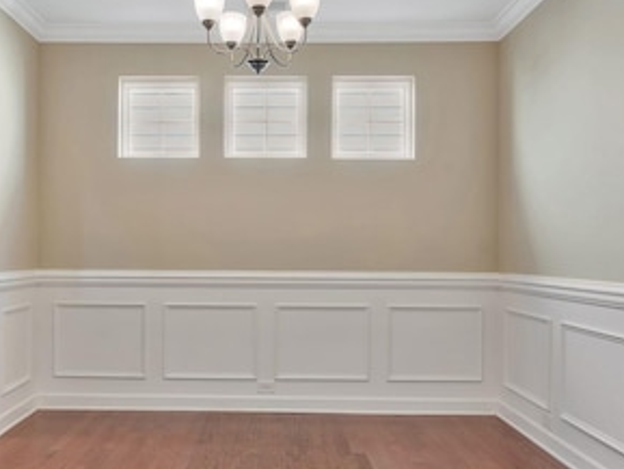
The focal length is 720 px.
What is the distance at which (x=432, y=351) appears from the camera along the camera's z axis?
5437 mm

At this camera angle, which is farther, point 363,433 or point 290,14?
point 363,433

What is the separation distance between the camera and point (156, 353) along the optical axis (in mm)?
5313

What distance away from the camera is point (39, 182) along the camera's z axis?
17.4ft

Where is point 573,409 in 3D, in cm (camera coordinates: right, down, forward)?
(147, 100, 417)

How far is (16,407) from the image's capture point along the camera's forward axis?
4784 mm

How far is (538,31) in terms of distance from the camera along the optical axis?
478 cm

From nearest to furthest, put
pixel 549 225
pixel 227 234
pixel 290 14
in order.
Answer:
pixel 290 14 < pixel 549 225 < pixel 227 234

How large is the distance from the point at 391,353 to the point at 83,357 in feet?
7.62

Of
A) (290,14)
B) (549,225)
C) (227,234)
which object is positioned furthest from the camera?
(227,234)

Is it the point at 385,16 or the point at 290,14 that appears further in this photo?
the point at 385,16

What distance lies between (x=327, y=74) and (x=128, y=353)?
2.58 m

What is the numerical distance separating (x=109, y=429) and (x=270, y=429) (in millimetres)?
1096

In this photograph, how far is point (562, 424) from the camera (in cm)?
431

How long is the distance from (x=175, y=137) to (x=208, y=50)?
68 cm

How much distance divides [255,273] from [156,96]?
155 cm

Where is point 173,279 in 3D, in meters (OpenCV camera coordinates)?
(-1.05, 0.35, 5.34)

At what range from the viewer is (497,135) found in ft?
18.2

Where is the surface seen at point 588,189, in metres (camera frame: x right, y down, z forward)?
(1.48, -0.24, 4.04)

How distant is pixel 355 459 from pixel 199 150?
257 centimetres

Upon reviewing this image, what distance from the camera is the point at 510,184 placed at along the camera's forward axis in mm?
5261

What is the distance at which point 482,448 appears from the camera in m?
4.51

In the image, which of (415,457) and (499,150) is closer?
(415,457)
